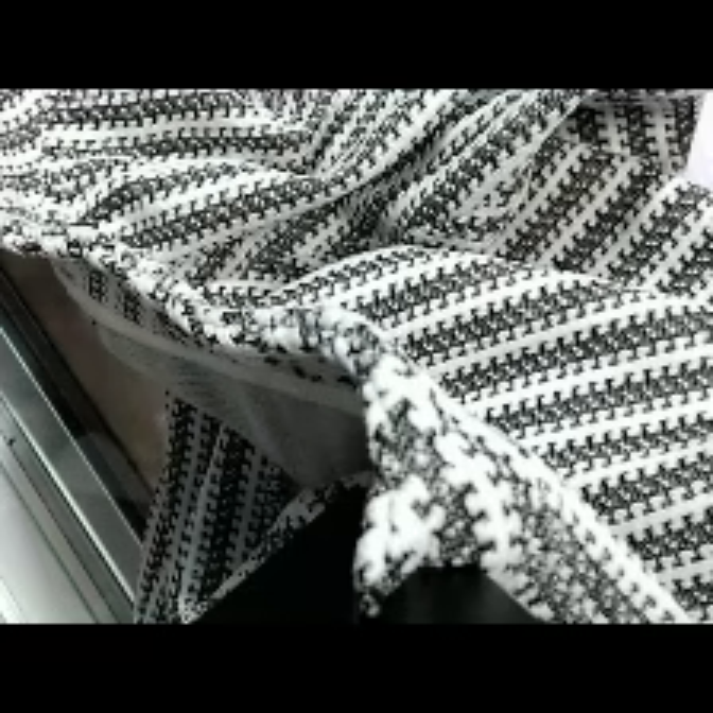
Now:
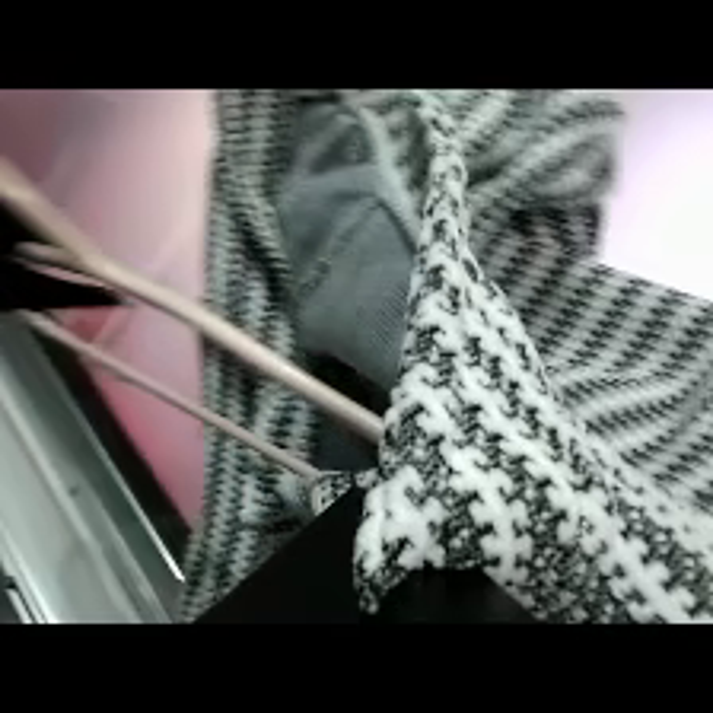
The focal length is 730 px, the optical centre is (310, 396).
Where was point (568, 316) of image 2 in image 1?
[644, 249]
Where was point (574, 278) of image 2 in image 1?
[656, 198]
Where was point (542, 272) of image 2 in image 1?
[614, 189]
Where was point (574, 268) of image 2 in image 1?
[657, 185]
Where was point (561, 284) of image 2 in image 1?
[639, 206]
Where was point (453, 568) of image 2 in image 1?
on the gripper
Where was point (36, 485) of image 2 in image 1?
out of view
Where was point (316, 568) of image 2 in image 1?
on the gripper
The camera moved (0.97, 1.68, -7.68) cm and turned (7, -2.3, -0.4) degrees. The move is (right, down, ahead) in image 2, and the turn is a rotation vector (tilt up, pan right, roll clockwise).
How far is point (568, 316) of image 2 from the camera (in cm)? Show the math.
In image 1: (644, 249)
Lens distortion: small
With the camera's turn undone = (644, 249) rotated by (-7, 2.3, 0.4) degrees = (675, 341)
Parallax in x = 675 - 568 = 107 px
Pixels from centre = 675 - 310 = 365 px
Depth = (focal length * move right - pixels from centre * move ahead) / parallax = (730 * 0.97 - 365 * (-7.68)) / 107 = (708.1 - (-2803.2)) / 107 = 3511.3 / 107 = 32.8 cm
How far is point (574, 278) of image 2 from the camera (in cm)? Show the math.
In image 1: (656, 198)
Lens distortion: small
With the camera's turn undone = (656, 198) rotated by (-7, 2.3, 0.4) degrees = (684, 291)
Parallax in x = 684 - 574 = 110 px
Pixels from centre = 684 - 310 = 374 px
Depth = (focal length * move right - pixels from centre * move ahead) / parallax = (730 * 0.97 - 374 * (-7.68)) / 110 = (708.1 - (-2872.32)) / 110 = 3580.42 / 110 = 32.5 cm
